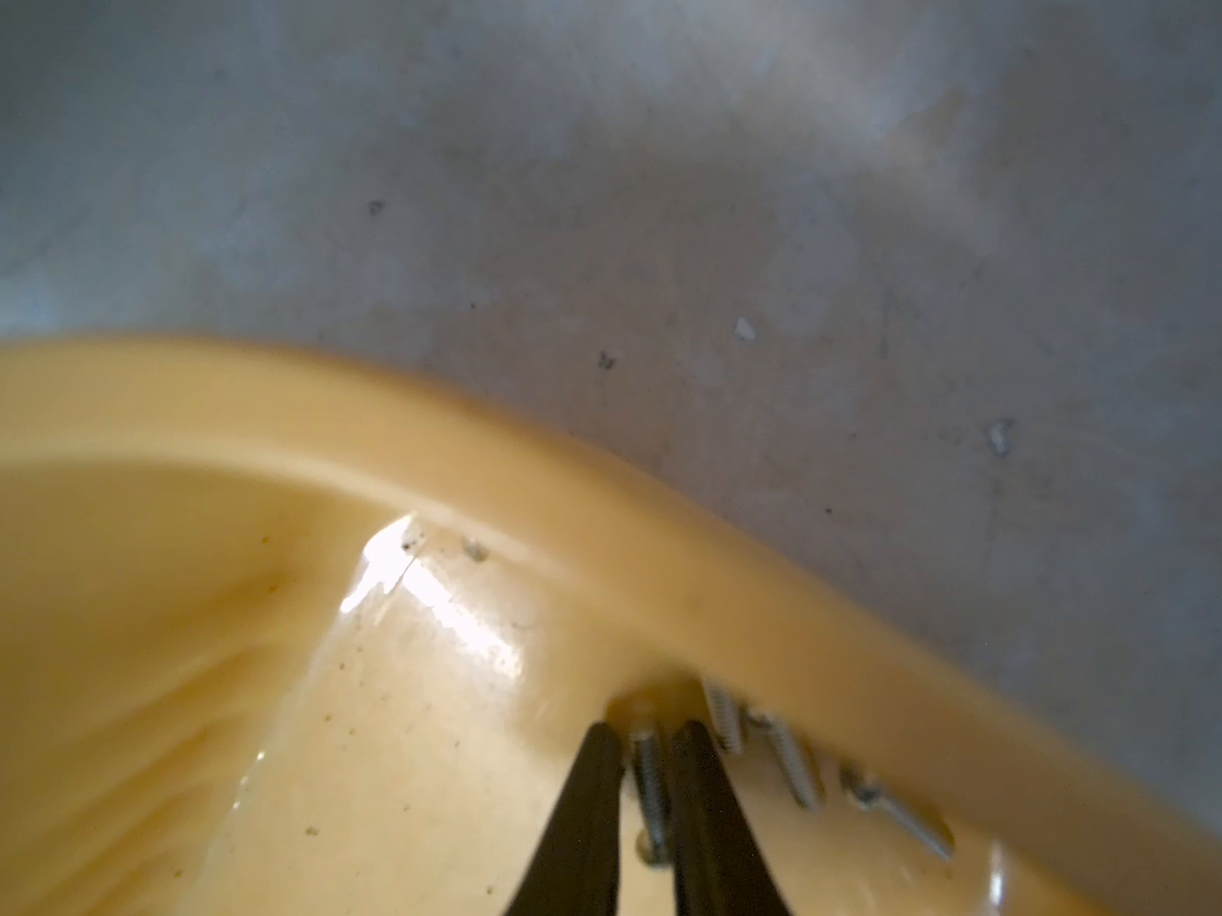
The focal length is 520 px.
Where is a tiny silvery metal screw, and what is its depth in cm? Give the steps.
Position in the image: (865, 790)
Endpoints: (839, 773), (953, 853)
Apparent span = √((953 - 839)² + (853 - 773)²) = 139 px
Physical span ≈ 2.4 cm
Distance from the camera = focal length × physical span / apparent span = 520 × 2.4 / 139 = 9.0 cm
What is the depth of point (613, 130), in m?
0.079
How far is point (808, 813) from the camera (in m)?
0.090
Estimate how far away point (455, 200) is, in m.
0.081
